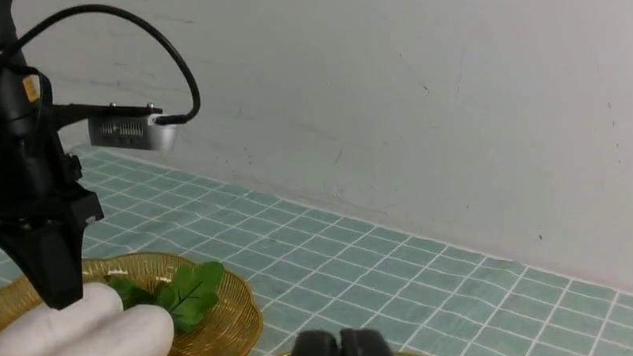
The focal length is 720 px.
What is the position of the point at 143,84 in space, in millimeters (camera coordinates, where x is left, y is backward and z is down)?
(256, -1071, -139)

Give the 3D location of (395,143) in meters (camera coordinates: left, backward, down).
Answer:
(-0.096, -0.873, -0.042)

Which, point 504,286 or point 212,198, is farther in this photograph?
point 212,198

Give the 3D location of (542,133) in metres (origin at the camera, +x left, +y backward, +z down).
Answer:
(-0.242, -0.771, -0.047)

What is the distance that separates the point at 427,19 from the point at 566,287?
0.329 metres

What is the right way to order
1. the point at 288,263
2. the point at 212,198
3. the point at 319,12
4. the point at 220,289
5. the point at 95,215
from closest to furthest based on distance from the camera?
1. the point at 95,215
2. the point at 220,289
3. the point at 288,263
4. the point at 319,12
5. the point at 212,198

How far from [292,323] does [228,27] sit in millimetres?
441

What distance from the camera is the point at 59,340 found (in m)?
0.561

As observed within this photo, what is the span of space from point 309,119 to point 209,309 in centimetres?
34.7

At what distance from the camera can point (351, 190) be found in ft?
3.052

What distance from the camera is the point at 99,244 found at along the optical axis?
0.831 meters

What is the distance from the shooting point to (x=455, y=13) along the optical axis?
78.4 cm

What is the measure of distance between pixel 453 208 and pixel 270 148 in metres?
0.268

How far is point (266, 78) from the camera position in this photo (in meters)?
0.947

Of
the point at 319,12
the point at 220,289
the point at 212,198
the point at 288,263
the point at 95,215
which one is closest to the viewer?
the point at 95,215

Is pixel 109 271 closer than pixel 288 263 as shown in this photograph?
Yes

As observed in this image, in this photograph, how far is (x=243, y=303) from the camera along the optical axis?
64.3 centimetres

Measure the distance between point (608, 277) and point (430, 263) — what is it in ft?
0.625

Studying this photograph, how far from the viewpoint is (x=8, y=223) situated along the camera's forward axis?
19.29 inches

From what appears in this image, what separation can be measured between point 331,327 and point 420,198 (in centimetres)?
25.5

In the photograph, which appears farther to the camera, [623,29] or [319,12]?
[319,12]

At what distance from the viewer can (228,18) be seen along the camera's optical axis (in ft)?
3.110

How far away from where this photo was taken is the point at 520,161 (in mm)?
795
